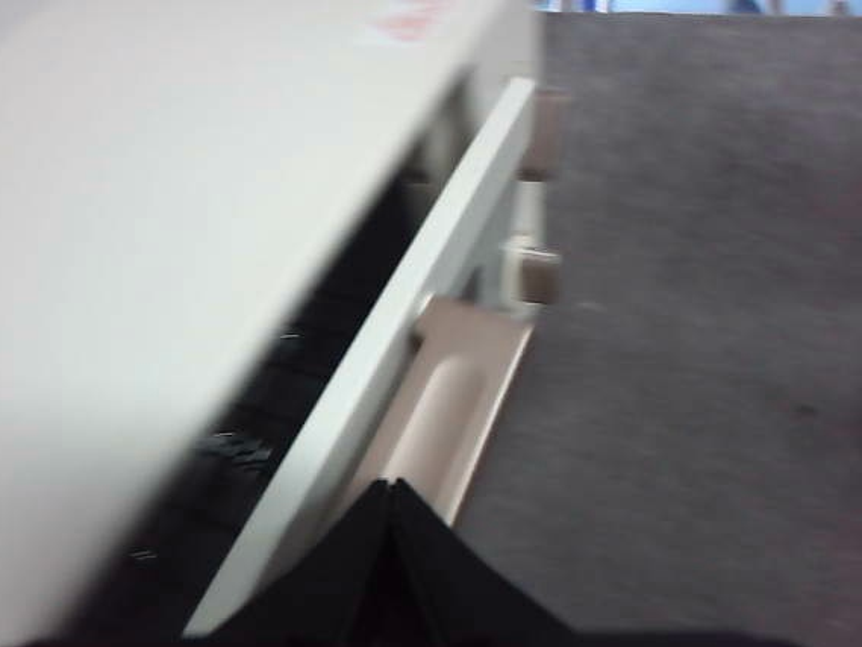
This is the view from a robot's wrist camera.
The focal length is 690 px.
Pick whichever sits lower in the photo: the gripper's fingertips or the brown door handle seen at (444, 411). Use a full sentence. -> In the photo, the gripper's fingertips appear lower than the brown door handle seen at (444, 411).
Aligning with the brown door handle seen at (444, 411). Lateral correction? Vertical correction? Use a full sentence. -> Depth aside, aligning with the brown door handle seen at (444, 411) needs a move of 0.4 inches right and 0.4 inches up.
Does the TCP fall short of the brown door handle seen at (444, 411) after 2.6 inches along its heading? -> no
